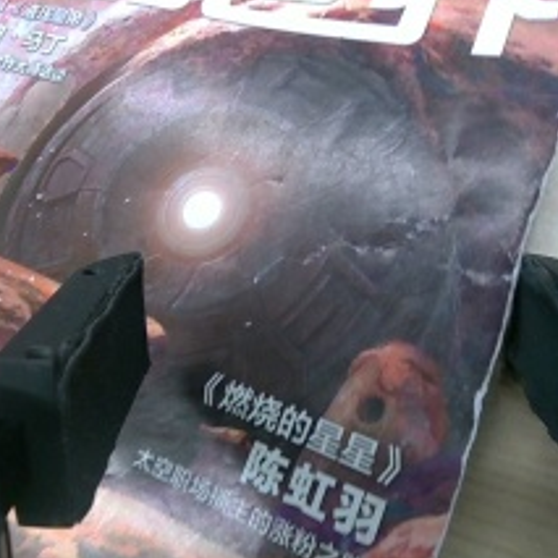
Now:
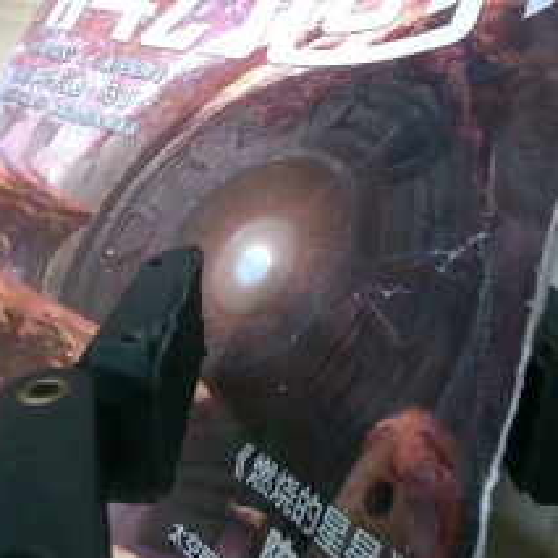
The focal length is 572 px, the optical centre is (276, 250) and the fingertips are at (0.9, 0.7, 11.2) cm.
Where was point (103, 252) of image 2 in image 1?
[32, 197]
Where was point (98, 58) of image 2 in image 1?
[21, 6]
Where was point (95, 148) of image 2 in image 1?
[19, 94]
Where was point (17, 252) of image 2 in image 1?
out of view
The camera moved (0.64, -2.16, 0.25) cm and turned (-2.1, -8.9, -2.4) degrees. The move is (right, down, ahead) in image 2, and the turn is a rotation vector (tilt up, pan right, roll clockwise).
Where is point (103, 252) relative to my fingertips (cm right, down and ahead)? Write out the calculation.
In image 1: (32, 197)
Lens distortion: small
Corrected for the turn = (32, 197) rotated by (2.1, 8.9, 2.4) degrees = (133, 171)
Parallax in y = 171 - 252 = -81 px
Pixels from centre = 171 - 250 = -79 px
Depth = (focal length * move down - pixels from centre * move ahead) / parallax = (572 * (-2.16) - (-79) * 0.25) / (-81) = (-1235.52 - (-19.75)) / (-81) = -1215.77 / (-81) = 15.0 cm
Right of the camera = (x - centre x) * depth / focal length = (103 - 276) * 15.0 / 572 = -4.5 cm
Down from the camera = (y - centre y) * depth / focal length = (252 - 250) * 15.0 / 572 = 0.1 cm
From the fingertips = (right, down, depth) - fingertips = (-4.5, 0.1, 15.0) - (0.9, 0.7, 11.2) = (-5.4, -0.6, 3.8) cm
Between the fingers? no
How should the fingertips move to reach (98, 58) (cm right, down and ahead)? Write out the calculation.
In image 1: (21, 6)
Lens distortion: small
Corrected for the turn = (21, 6) rotated by (2.1, 8.9, 2.4) degrees = (128, -14)
Parallax in y = -14 - 58 = -72 px
Pixels from centre = -14 - 250 = -264 px
Depth = (focal length * move down - pixels from centre * move ahead) / parallax = (572 * (-2.16) - (-264) * 0.25) / (-72) = (-1235.52 - (-66)) / (-72) = -1169.52 / (-72) = 16.2 cm
Right of the camera = (x - centre x) * depth / focal length = (98 - 276) * 16.2 / 572 = -5.0 cm
Down from the camera = (y - centre y) * depth / focal length = (58 - 250) * 16.2 / 572 = -5.4 cm
From the fingertips = (right, down, depth) - fingertips = (-5.0, -5.4, 16.2) - (0.9, 0.7, 11.2) = (-5.9, -6.1, 5.0) cm
Between the fingers? no
